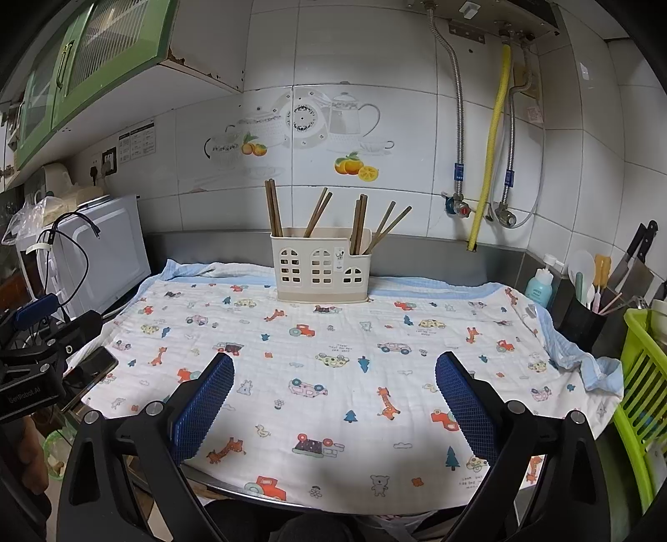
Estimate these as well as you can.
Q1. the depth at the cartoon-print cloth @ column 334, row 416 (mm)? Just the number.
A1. 294

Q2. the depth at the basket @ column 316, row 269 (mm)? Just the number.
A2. 500

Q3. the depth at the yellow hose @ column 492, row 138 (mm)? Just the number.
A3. 416

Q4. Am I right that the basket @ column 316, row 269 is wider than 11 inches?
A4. no

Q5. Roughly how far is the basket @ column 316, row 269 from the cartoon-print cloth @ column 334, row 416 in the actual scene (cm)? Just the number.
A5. 28.5

